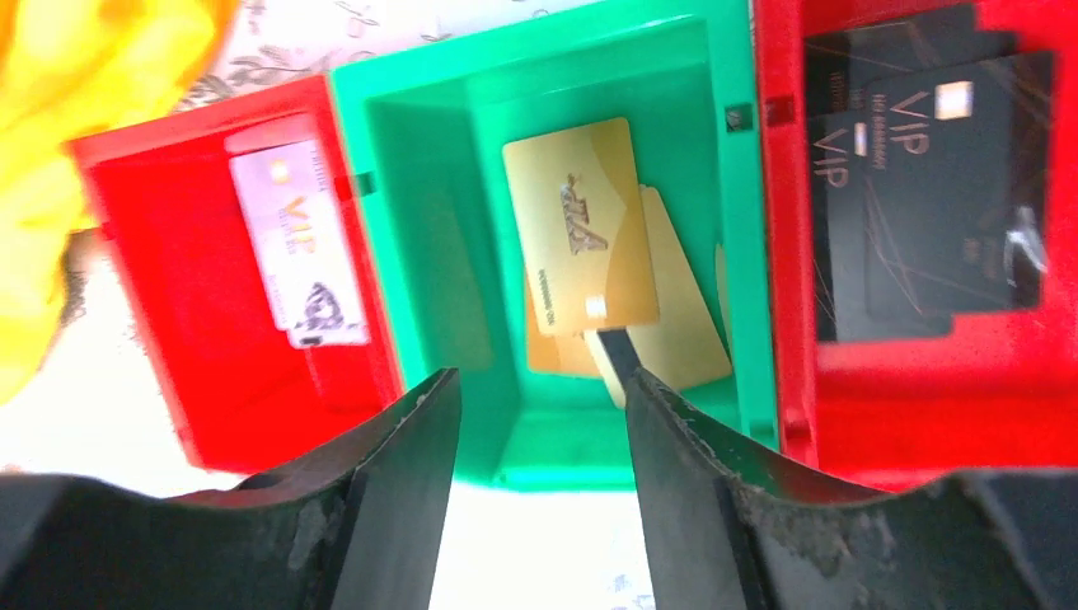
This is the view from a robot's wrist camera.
Q: In a mirrored copy of the camera image, which side of the credit card at (x=290, y=209) would the gold card at (x=573, y=189) appear on: right or left?
A: Left.
Q: If an object at the centre and the credit card at (x=290, y=209) were listed from left to right, would the credit card at (x=290, y=209) be listed after or before the centre object?
A: Before.
Q: Which direction would be a mistaken instruction for sliding from the black card at (x=960, y=120) over to the gold card at (x=573, y=189) in this image, left or right?
A: Right.
Q: If the camera pans steadily, which direction, right or left, makes the black card at (x=960, y=120) drop out of view soonest?
A: Left.
